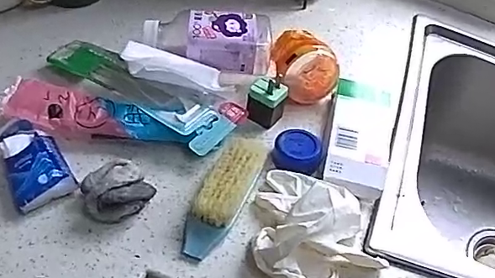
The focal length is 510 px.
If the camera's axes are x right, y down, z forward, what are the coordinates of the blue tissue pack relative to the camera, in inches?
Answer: (-6.0, 1.1, 15.3)
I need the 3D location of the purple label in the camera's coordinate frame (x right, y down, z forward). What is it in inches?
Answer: (-0.3, -3.9, 19.3)
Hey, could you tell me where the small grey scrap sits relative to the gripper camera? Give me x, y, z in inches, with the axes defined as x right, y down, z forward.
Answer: (-3.5, 1.5, 14.9)
